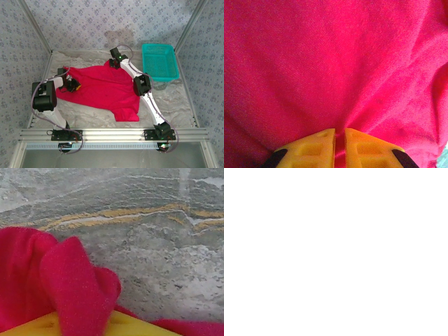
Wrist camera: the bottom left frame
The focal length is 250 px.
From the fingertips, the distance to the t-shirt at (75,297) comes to 2 cm.
